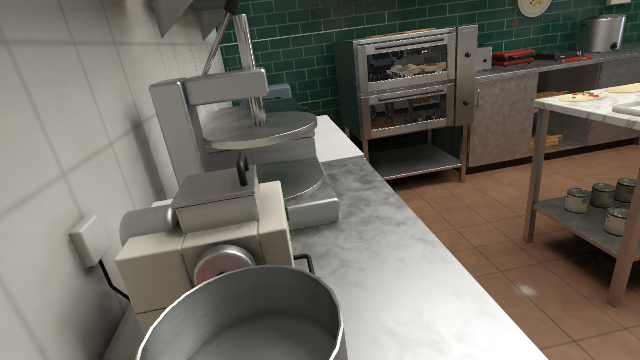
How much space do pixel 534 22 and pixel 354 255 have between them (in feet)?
12.290

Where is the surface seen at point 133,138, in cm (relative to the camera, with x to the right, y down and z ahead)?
(-47.6, -10.6, 87.6)

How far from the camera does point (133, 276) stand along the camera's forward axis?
501 mm

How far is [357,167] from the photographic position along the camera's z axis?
49.67 inches

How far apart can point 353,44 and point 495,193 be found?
1661 mm

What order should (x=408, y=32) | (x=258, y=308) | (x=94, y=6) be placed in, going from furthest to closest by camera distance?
(x=408, y=32) > (x=94, y=6) > (x=258, y=308)

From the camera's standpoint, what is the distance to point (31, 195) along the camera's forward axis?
0.492 meters

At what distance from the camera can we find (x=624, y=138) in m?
3.285

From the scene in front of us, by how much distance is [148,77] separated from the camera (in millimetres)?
1067

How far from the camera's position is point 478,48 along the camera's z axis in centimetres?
299.0

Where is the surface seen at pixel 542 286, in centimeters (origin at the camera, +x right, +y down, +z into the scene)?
(118.0, 56.5, 182.2)

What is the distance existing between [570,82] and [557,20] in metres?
0.668

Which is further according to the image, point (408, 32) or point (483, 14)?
point (483, 14)

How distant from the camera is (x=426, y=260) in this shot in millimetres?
718

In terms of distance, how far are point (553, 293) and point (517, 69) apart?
197.5 centimetres

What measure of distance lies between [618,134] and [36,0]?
425.8 centimetres

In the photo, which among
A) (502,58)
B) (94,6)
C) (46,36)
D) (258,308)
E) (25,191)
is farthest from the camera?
(502,58)

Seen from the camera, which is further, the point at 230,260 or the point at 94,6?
the point at 94,6

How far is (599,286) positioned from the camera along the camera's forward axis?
1.773 meters

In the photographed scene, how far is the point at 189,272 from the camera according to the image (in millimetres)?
514

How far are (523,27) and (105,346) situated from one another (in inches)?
160.91

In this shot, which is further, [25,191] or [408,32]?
[408,32]

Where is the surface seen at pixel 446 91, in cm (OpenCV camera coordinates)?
(99.1, -69.3, 269.2)
